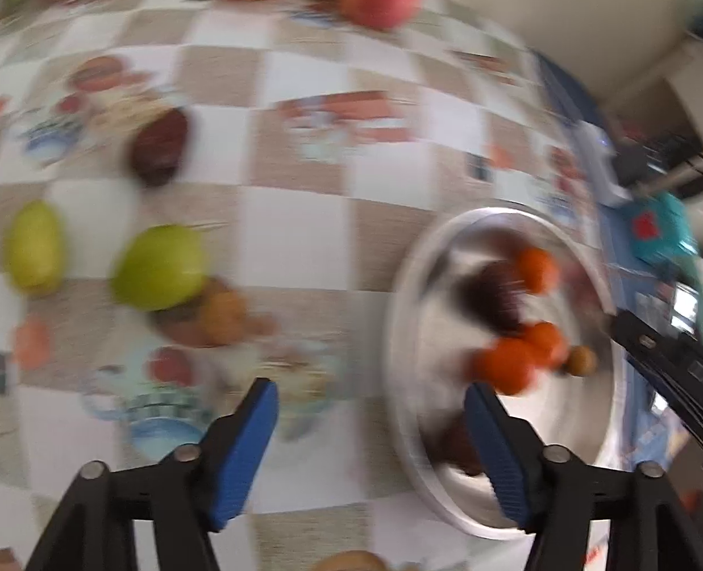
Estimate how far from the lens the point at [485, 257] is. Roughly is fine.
I'd estimate 235 mm.
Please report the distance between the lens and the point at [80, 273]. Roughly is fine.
Estimated at 146 mm.
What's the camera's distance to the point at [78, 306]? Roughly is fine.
Approximately 141 mm.
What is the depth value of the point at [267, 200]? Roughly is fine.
About 194 mm from the camera.
